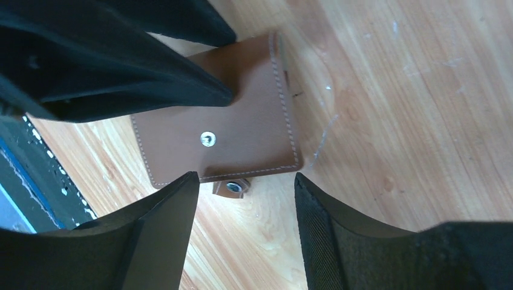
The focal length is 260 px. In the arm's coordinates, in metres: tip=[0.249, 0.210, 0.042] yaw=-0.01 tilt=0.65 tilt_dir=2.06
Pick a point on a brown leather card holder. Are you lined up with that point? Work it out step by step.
Brown leather card holder: pixel (230, 142)
Going straight down, the gripper lands at: (244, 177)
Offset right in the image ≈ -0.007 m
Offset up in the image ≈ 0.020 m
Image right, in the arm's axes = (cos(yaw), sin(yaw)) = (cos(-0.01), sin(-0.01)) = (1.000, -0.010)
Image up, in the arm's axes = (-sin(yaw), cos(yaw)) = (0.010, 1.000)
Move = offset right × image right + offset up × image up = -0.007 × (1.000, -0.010) + 0.020 × (0.010, 1.000) = (-0.007, 0.020) m
Goal = tip + move = (0.249, 0.210) + (-0.007, 0.020) = (0.242, 0.230) m
Length of the move = √((-0.007)² + 0.020²) = 0.021 m
Lined up (within 0.02 m)? 0.021 ≥ 0.02, so no
